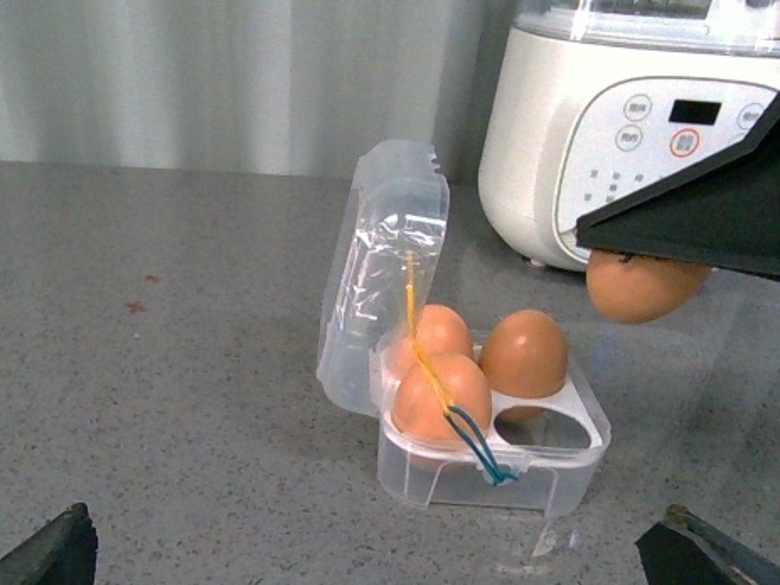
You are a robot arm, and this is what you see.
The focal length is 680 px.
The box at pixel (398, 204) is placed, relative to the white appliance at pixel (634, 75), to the left in this shot.
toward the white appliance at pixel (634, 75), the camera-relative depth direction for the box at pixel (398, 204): farther
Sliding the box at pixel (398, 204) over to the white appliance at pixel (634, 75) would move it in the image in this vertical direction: up.
